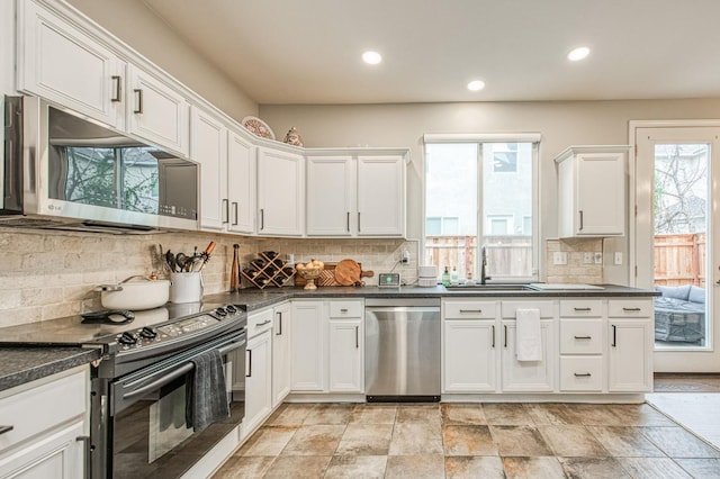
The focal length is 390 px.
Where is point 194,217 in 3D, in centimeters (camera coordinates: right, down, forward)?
(-96, -13, 224)

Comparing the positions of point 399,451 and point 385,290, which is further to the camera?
point 385,290

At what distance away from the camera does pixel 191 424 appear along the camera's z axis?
72.3 inches

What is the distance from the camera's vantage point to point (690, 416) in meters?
2.91

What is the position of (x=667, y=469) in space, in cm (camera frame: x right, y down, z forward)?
(177, 133, 223)

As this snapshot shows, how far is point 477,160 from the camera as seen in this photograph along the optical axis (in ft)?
13.2

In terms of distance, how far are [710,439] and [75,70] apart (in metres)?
4.16

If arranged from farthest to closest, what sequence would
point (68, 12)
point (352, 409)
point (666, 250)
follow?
point (666, 250) → point (352, 409) → point (68, 12)

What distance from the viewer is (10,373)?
105cm

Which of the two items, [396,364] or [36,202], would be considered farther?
[396,364]

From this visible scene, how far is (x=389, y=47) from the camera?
116 inches

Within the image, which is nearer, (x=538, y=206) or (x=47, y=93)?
(x=47, y=93)

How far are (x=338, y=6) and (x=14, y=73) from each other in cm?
178

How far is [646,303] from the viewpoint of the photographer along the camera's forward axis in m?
3.16

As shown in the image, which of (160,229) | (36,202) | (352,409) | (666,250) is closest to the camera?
(36,202)

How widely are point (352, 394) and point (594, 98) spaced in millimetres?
3676

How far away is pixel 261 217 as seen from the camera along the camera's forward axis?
10.9ft

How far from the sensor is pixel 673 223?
3.91 meters

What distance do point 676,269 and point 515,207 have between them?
1.70m

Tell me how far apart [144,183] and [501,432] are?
8.92ft

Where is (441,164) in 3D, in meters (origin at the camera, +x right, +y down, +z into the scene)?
(0.85, -0.78, 4.05)

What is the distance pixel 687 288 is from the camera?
3.90 metres

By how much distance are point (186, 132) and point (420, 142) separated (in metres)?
2.39
